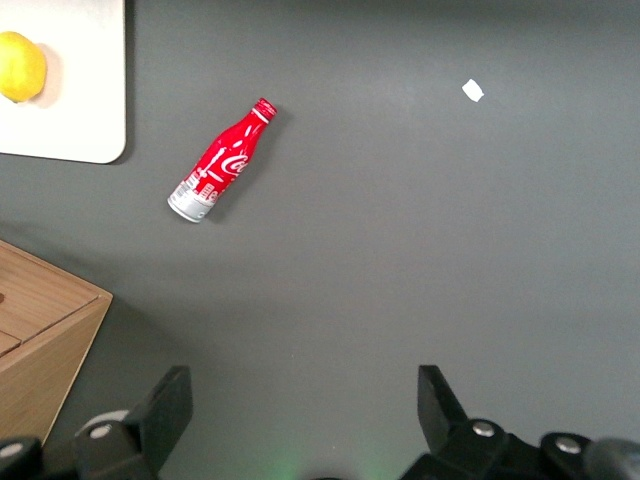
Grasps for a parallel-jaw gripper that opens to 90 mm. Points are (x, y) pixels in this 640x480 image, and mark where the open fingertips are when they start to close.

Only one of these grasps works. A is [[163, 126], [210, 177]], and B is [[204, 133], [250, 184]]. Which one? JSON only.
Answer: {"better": "B", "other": "finger_hits_object"}

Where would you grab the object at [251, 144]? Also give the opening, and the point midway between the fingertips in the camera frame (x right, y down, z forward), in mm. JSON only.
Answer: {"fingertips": [[206, 141], [248, 176]], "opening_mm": 72, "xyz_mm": [-131, -110, 520]}

